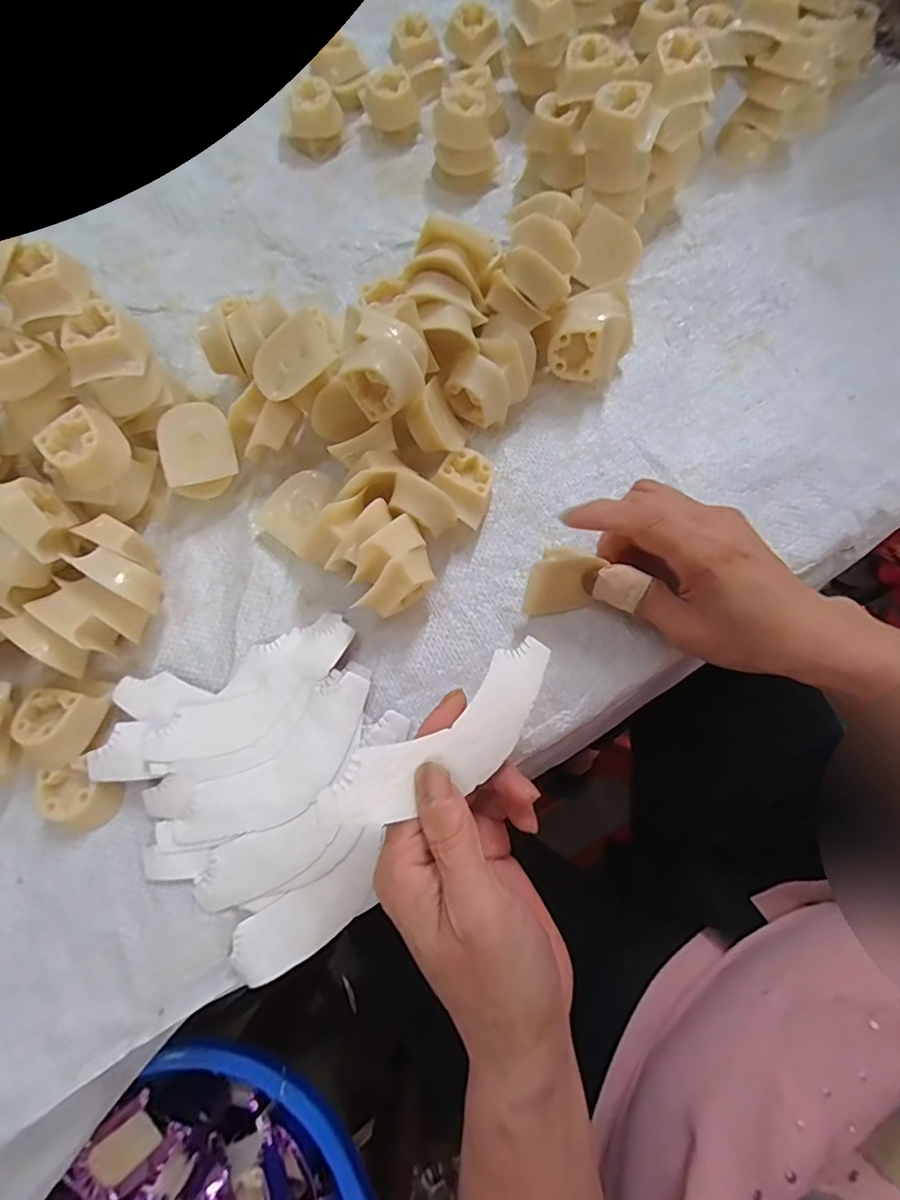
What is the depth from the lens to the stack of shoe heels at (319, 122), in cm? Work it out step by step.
Edge pixels: (315, 76), (315, 159)
Real size parallel to the image plane ≈ 6.4 cm
Size in pixels = 159 - 76 = 83 px
Focal length ≈ 520 px
Depth = focal length · real size / size in pixels = 520 · 6.4 / 83 = 40.1 cm
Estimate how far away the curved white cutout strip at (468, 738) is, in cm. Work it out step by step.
Edge pixels: (325, 808), (548, 648)
Real size parallel to the image plane ≈ 11.3 cm
Size in pixels = √((548 - 325)² + (808 - 648)²) = 274 px
Depth = focal length · real size / size in pixels = 520 · 11.3 / 274 = 21.4 cm
